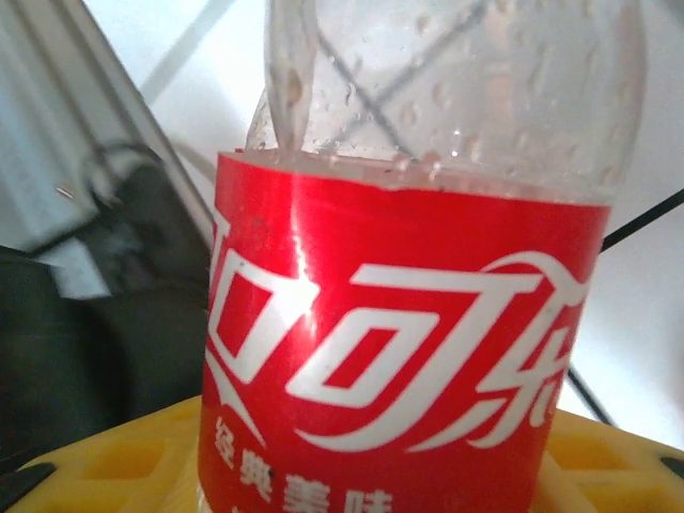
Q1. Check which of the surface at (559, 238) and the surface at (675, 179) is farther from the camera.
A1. The farther one is the surface at (675, 179).

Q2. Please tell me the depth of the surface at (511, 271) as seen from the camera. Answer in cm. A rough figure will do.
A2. About 5 cm.

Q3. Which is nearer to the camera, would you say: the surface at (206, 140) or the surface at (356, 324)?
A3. That would be the surface at (356, 324).

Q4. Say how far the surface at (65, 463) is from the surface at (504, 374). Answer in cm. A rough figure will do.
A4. I'd say 7 cm.

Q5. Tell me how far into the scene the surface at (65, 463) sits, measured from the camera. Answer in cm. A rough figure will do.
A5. It's roughly 6 cm from the lens.

